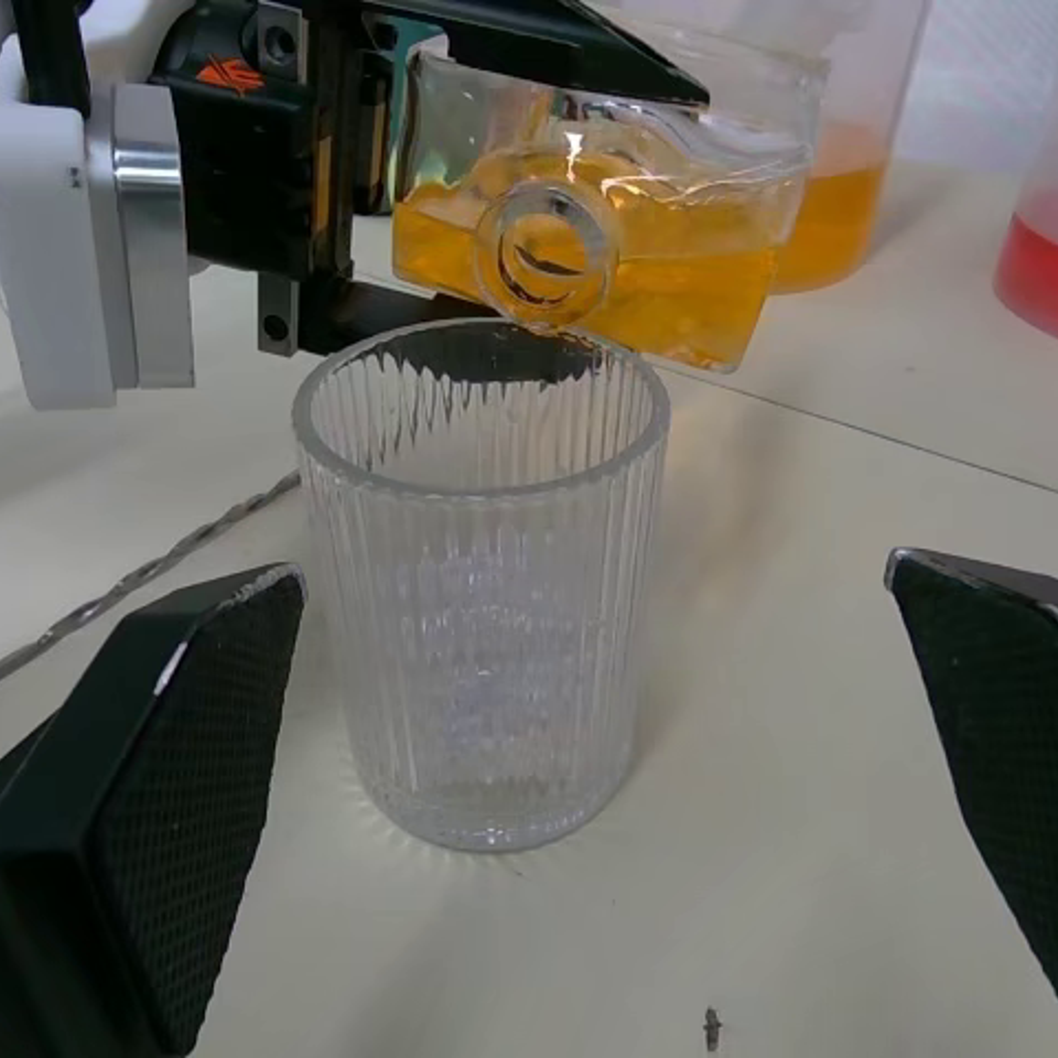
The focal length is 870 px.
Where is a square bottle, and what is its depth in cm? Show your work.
Pixel: (624, 208)
Edge pixels: (411, 124), (793, 221)
Span in pixels = √((793 - 411)² + (221 - 124)²) = 394 px
True span ≈ 8.5 cm
Distance from the camera = focal length × true span / span in pixels = 870 × 8.5 / 394 = 18.8 cm
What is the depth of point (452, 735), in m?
0.17
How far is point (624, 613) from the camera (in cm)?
17.4
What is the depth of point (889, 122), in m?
0.42
